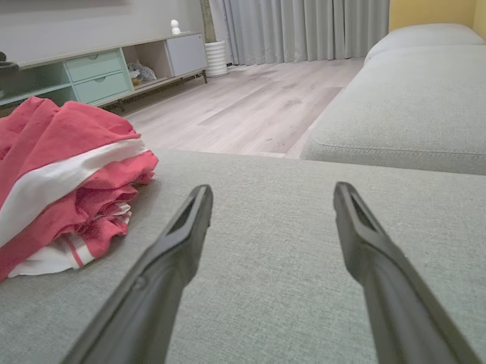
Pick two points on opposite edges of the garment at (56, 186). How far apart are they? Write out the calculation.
True size ≈ 16.3 cm
Edge pixels: (48, 100), (65, 270)
Size in pixels = √((65 − 48)² + (270 − 100)²) = 171 px
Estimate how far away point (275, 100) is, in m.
2.176
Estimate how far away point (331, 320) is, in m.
0.185
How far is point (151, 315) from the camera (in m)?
0.064
